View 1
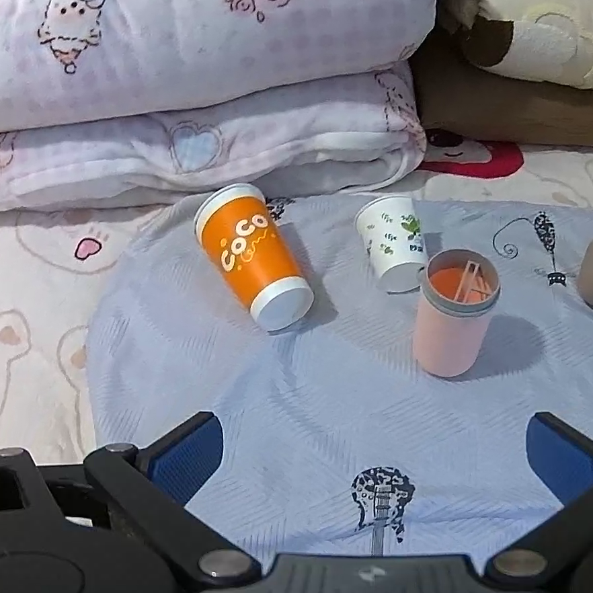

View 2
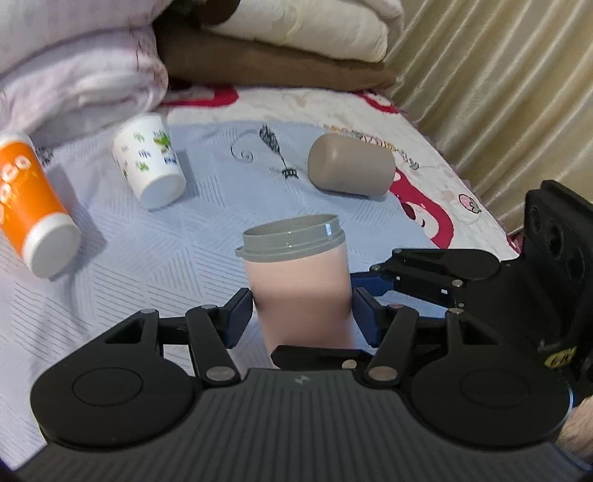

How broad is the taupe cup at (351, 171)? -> 75 millimeters
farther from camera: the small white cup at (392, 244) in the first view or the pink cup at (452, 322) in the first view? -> the small white cup
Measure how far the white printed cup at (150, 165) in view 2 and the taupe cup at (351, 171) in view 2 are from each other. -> 231 millimeters
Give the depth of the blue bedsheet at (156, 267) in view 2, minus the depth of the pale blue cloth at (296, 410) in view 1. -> -200 millimeters
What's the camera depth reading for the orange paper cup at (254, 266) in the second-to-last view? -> 443 millimeters
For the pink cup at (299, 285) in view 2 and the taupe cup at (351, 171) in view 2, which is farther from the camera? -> the taupe cup
